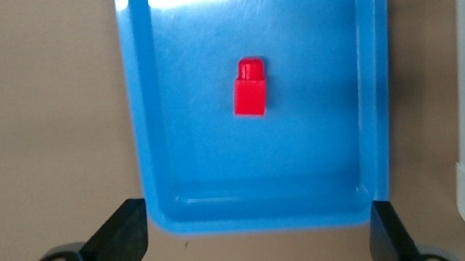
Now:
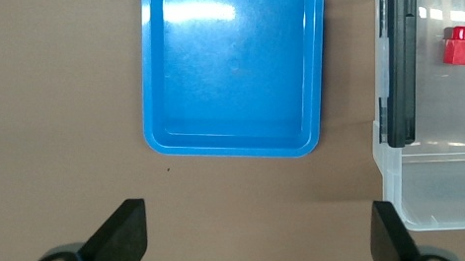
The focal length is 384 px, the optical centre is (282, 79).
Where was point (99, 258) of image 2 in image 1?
on the gripper
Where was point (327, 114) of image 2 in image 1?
[393, 159]
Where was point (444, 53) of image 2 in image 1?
out of view
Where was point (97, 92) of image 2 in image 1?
[77, 155]
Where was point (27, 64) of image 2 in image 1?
out of view
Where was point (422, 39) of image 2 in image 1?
out of view
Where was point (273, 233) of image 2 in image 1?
out of view
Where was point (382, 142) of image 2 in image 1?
out of view
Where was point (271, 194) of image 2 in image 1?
out of view
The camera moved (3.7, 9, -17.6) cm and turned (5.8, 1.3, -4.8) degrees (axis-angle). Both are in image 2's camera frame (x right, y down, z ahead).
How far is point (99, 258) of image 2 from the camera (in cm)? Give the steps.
Same point in image 1: it moves with the camera, so can't triangulate
Estimated depth ≈ 11.5 cm
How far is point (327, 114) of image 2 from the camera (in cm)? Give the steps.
Same point in image 1: (393, 159)
Lens distortion: small
Without the rotation = (393, 159) rotated by (-5.8, -1.3, 4.8) degrees = (378, 209)
Parallax in y = 209 − 114 = 95 px
Pixels from centre = 209 − 79 = 130 px
Depth = (focal length × move down − pixels from centre × move ahead) ÷ parallax = (384 × 9 − 130 × (-17.6)) ÷ 95 = (3456 − (-2288)) ÷ 95 = 5744 ÷ 95 = 60.5 cm
